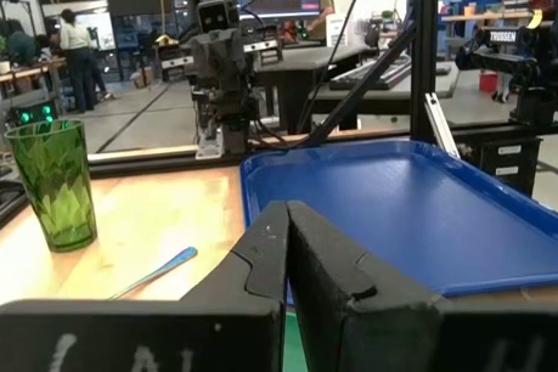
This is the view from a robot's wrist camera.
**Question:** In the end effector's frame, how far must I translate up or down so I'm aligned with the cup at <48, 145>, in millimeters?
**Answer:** down 90

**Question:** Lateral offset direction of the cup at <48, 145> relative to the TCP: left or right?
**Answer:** left

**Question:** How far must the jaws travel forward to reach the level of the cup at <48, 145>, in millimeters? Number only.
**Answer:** 344

